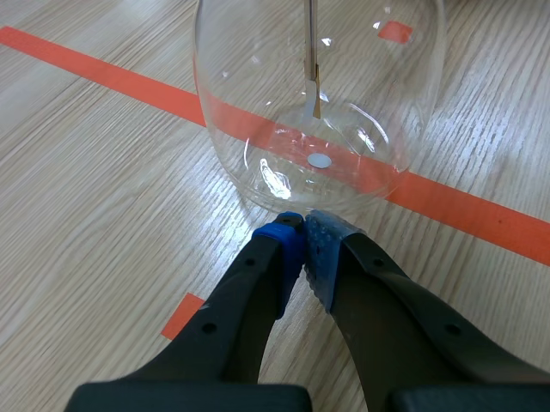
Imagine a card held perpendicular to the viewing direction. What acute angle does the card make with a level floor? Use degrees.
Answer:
33
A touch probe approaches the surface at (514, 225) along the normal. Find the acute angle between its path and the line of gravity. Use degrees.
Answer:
0
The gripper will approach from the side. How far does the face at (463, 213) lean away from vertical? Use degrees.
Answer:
90
